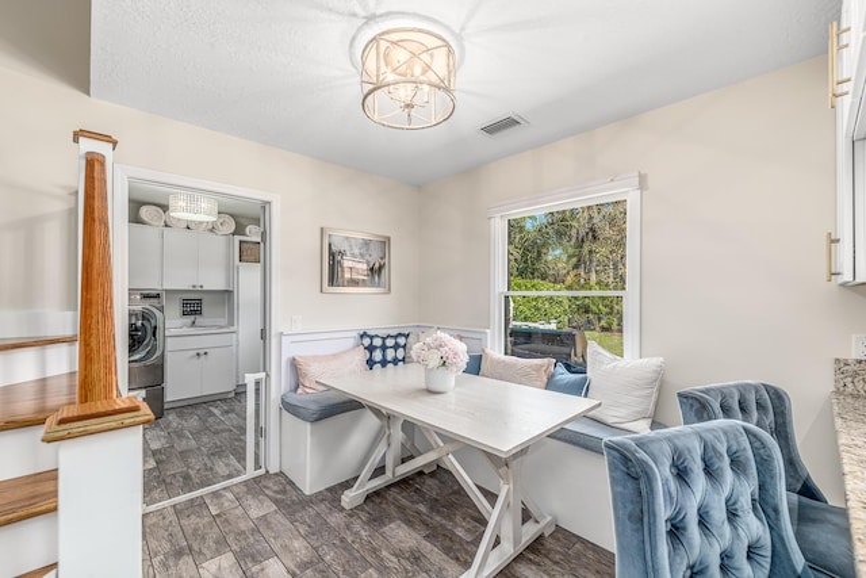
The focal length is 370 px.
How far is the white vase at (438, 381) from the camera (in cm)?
215.4
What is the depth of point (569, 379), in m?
2.477
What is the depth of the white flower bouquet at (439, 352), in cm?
216.4
